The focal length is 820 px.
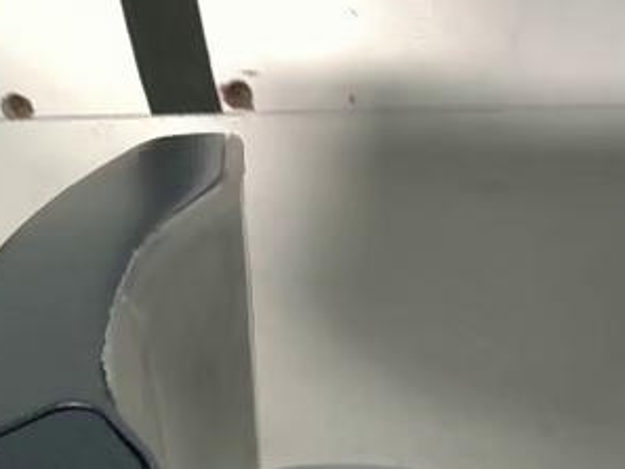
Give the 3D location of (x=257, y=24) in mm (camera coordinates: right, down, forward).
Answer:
(-13, -50, 196)

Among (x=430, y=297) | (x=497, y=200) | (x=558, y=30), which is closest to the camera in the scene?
(x=558, y=30)

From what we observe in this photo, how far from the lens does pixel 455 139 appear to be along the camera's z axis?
0.205 metres

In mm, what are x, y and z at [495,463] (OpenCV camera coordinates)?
(57, 73, 267)

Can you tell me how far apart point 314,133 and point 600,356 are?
10.2cm

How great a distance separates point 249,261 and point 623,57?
0.112 m

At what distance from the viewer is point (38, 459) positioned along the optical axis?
6.9 cm

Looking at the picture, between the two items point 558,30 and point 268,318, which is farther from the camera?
point 268,318

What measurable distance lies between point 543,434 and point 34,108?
0.178m

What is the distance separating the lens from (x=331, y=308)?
9.56 inches

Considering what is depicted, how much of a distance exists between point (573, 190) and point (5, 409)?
16.3 centimetres

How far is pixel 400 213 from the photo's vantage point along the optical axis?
0.721 ft

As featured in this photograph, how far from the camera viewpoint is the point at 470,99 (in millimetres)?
198

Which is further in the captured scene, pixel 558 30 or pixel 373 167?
pixel 373 167

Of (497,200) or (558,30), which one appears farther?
(497,200)

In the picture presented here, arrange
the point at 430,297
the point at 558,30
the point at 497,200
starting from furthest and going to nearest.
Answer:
the point at 430,297
the point at 497,200
the point at 558,30

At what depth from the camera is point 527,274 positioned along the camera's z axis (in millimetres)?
224

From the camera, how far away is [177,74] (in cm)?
20.7

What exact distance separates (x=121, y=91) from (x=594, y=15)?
116mm

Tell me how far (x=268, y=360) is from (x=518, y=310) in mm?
79

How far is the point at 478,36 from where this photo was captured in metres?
0.189

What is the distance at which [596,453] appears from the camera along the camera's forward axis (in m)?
0.256

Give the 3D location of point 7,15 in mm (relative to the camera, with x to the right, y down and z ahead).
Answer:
(-79, -57, 206)
